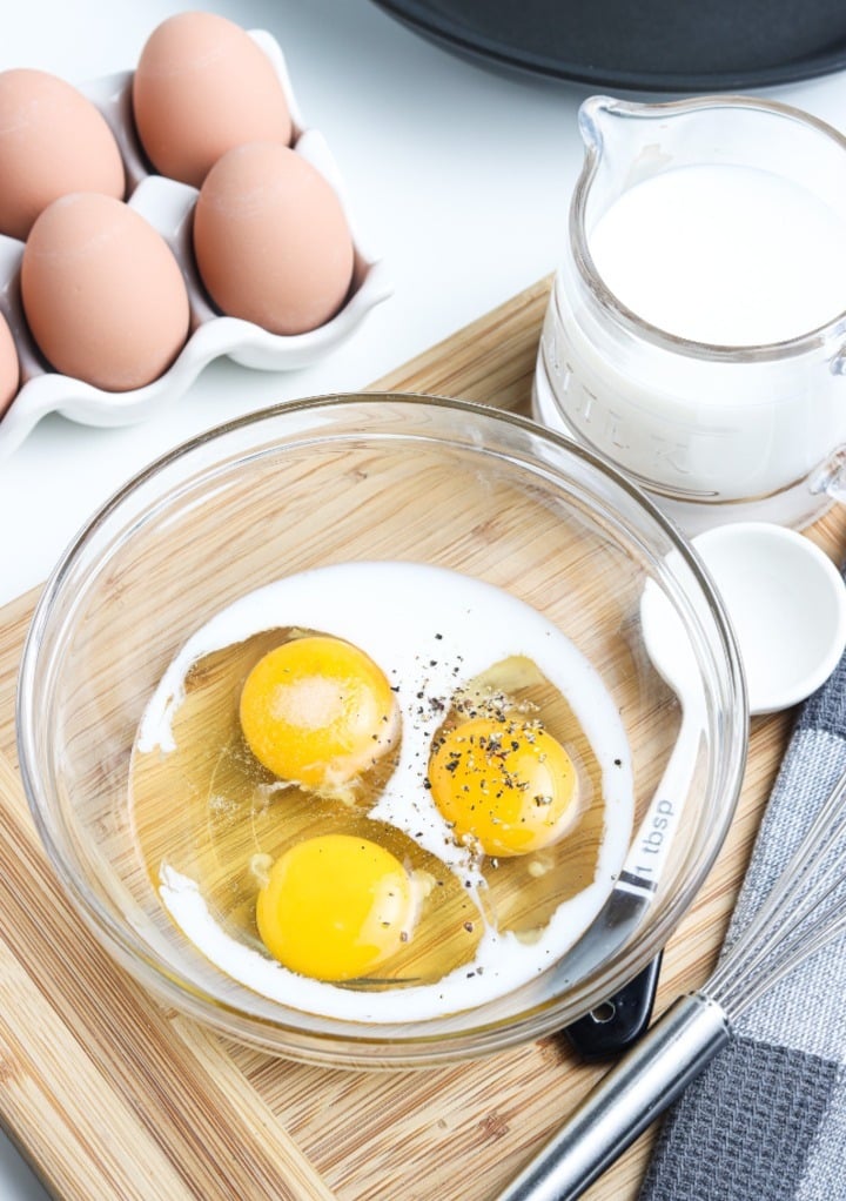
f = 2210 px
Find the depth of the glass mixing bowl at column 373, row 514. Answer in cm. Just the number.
58.1
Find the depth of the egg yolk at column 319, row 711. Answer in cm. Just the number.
54.8
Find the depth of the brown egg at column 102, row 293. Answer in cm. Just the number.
56.5
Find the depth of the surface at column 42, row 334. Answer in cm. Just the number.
57.7
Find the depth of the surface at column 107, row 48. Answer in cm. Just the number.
66.1
